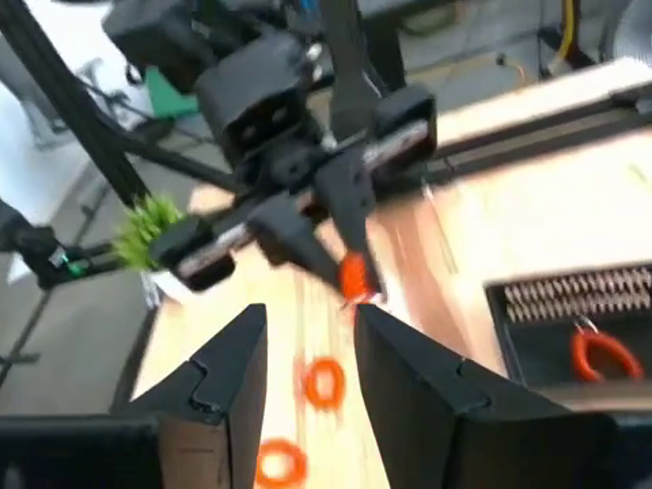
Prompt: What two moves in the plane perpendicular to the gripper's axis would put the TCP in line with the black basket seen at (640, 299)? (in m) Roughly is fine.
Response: right 0.32 m and down 0.13 m

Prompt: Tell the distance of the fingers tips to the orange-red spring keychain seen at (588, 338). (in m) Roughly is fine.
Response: 0.40 m

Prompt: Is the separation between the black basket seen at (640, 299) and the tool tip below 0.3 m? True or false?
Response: false

